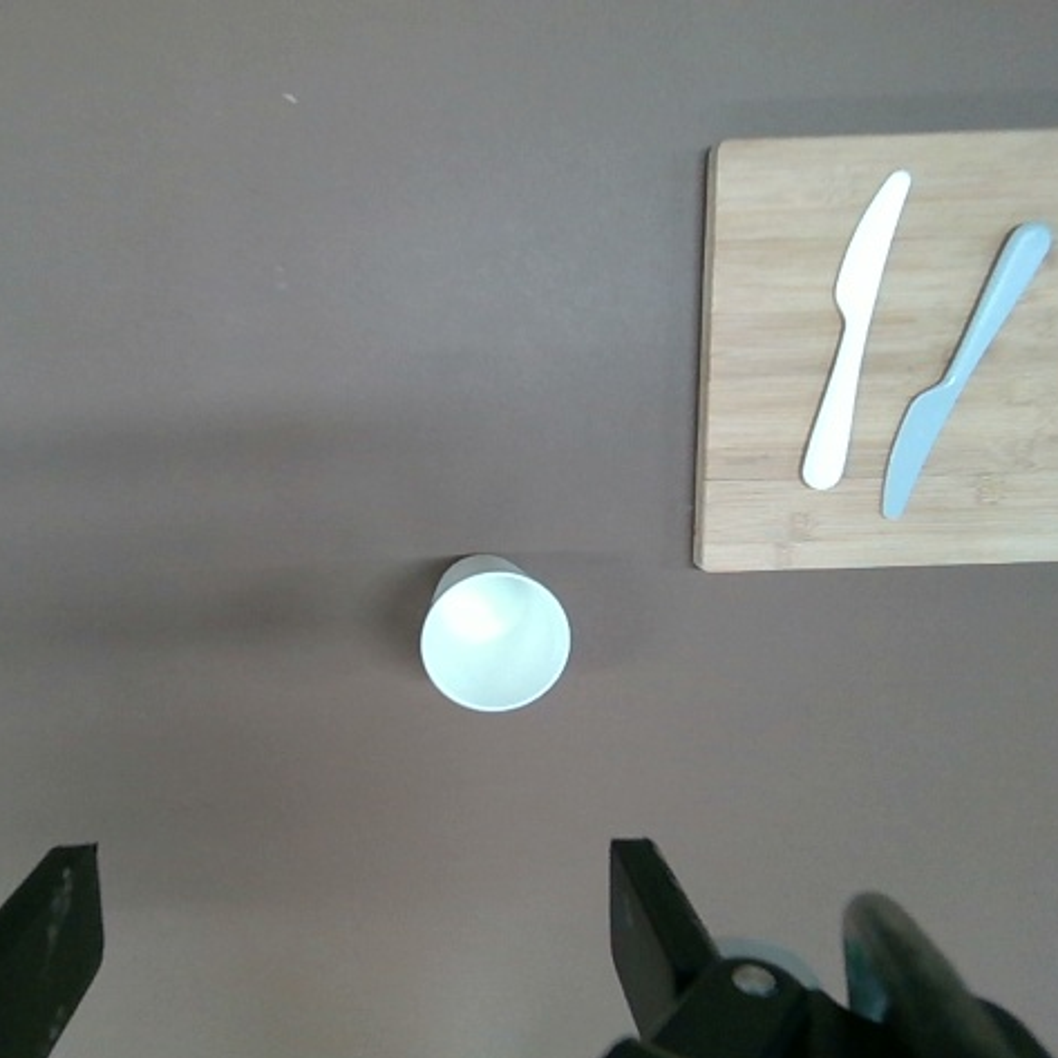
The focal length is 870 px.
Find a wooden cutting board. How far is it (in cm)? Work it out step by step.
Position in the image: (1021, 482)
Edge pixels: (909, 137), (909, 564)
Apparent span = 564 - 137 = 427 px
True span ≈ 23.8 cm
Depth = focal length · true span / apparent span = 870 · 23.8 / 427 = 48.5 cm
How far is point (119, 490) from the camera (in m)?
0.51
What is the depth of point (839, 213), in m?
0.47
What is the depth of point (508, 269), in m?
0.49
